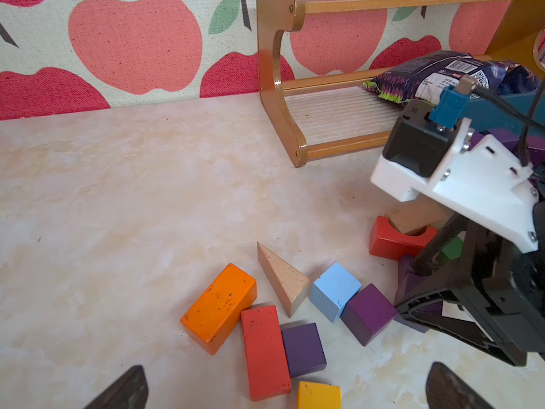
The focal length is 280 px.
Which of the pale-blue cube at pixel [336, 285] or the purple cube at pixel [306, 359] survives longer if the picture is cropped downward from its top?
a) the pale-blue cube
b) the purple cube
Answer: b
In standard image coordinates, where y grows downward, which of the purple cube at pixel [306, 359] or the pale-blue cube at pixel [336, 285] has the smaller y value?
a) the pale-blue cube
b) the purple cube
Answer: a
